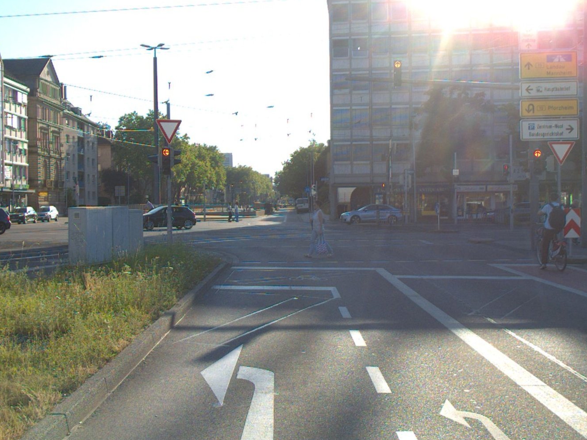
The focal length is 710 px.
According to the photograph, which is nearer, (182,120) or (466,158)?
(182,120)

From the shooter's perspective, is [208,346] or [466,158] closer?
[208,346]

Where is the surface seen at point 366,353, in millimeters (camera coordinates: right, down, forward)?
(764, 1335, 7581)

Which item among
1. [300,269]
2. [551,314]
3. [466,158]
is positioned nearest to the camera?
[551,314]

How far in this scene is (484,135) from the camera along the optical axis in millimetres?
58076

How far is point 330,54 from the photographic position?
65828mm

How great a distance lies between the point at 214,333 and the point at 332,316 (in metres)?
1.99

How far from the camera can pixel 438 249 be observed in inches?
944

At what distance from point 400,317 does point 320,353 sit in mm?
2718

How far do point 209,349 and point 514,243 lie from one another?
821 inches

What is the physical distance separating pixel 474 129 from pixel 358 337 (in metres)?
52.0

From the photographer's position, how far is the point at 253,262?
1879cm

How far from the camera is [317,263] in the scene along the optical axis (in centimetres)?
1854

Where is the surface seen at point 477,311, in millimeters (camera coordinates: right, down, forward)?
(2685, 1270, 10522)

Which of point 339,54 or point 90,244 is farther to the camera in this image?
point 339,54

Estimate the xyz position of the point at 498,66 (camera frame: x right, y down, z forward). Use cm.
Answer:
(1838, -1318, 6442)

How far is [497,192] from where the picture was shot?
64869 millimetres

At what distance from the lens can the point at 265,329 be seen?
8.86 metres

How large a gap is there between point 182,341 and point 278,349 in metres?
1.20

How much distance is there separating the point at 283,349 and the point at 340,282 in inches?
263

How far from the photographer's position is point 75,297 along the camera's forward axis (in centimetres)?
892

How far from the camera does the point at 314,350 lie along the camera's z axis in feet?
25.1

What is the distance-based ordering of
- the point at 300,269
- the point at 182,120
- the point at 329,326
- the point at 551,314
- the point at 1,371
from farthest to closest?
the point at 182,120 → the point at 300,269 → the point at 551,314 → the point at 329,326 → the point at 1,371
